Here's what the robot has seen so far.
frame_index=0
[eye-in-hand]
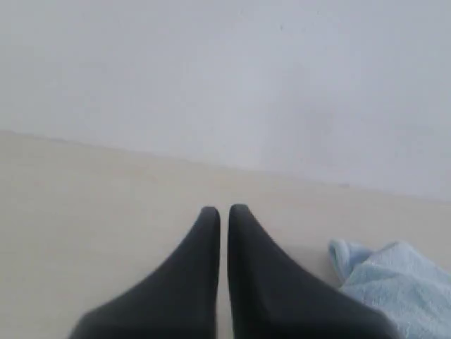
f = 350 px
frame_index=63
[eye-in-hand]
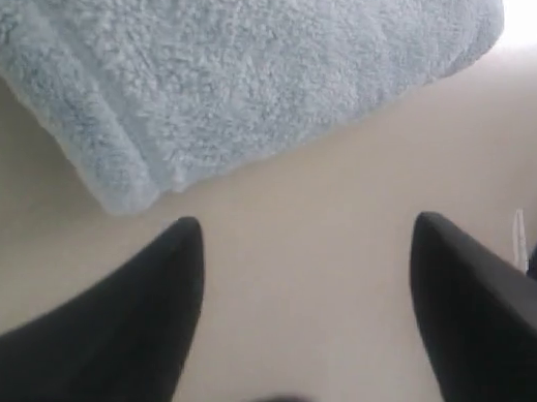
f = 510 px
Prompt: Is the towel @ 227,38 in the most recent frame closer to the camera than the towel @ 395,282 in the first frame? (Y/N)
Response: Y

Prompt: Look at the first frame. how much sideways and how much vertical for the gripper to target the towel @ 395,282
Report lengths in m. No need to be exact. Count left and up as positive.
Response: -0.18, -0.18

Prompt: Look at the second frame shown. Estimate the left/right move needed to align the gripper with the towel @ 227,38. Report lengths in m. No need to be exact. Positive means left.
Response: 0.03

